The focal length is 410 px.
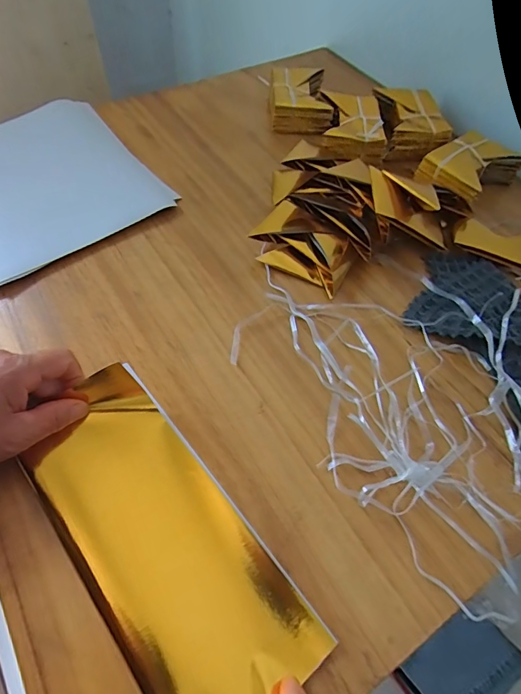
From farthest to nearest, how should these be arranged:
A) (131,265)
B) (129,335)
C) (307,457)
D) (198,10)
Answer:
(198,10)
(131,265)
(129,335)
(307,457)

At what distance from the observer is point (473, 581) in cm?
29.7

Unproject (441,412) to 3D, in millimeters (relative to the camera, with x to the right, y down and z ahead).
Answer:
(152, 54, 360)

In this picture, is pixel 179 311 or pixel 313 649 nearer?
pixel 313 649

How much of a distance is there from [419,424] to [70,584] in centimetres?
27.7

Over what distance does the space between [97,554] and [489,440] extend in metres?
0.309

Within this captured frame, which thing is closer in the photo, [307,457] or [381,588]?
[381,588]

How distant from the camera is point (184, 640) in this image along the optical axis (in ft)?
0.849

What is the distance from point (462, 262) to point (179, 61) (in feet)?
3.506

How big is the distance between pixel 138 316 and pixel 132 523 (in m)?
0.177

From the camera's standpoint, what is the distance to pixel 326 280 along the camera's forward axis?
41.9cm

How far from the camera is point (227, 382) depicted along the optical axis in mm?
350

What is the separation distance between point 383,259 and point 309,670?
0.352 m

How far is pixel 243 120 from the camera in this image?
56.6cm

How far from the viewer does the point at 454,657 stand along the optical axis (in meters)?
0.630

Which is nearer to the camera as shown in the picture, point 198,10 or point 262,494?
point 262,494

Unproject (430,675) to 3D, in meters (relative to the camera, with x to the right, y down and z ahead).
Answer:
(0.238, 0.465, 0.620)

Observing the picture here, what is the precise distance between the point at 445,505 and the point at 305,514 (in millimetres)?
104

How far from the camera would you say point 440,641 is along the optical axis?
0.648 m

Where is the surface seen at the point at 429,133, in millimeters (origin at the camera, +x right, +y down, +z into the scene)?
(204, -261, 503)

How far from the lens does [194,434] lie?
1.073 ft

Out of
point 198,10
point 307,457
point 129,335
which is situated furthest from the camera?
point 198,10

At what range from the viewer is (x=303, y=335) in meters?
0.383
